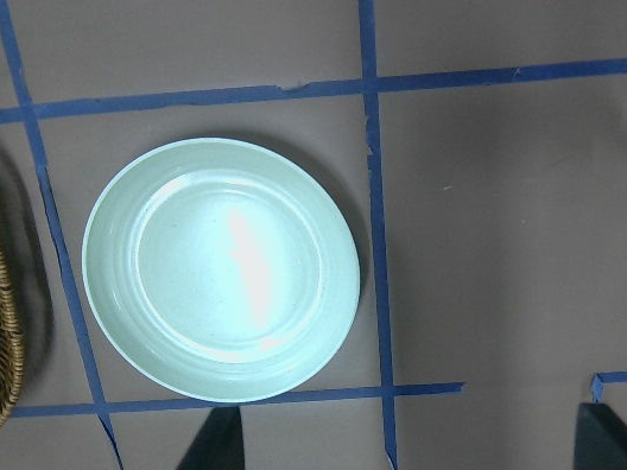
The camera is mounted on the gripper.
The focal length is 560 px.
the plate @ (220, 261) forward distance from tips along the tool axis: 25.4 cm
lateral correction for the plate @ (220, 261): 12.6 cm to the left
